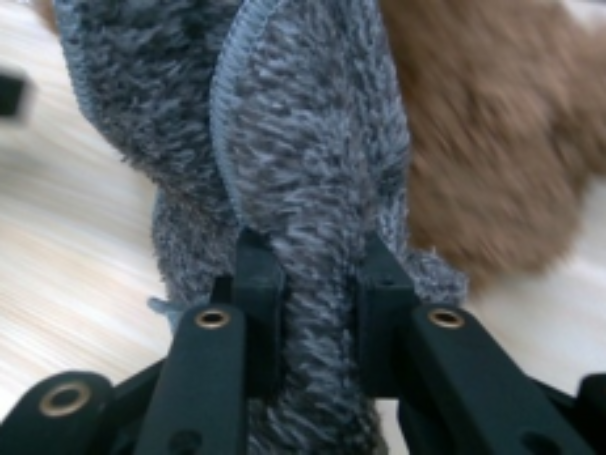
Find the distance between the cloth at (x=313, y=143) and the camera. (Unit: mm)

84 millimeters.

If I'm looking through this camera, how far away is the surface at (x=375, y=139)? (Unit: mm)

96 millimeters.

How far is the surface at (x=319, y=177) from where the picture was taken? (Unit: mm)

85 millimeters.

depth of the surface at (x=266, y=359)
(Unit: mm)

79 millimeters.

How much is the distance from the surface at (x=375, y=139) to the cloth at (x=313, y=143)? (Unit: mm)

20 millimeters.

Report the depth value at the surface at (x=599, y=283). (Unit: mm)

231 millimeters.

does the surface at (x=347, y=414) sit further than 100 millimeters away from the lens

No.

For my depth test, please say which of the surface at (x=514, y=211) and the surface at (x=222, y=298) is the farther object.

The surface at (x=514, y=211).

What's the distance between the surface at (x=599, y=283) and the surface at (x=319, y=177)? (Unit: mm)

216 millimeters.

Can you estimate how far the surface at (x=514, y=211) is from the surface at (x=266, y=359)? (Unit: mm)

152 millimeters.

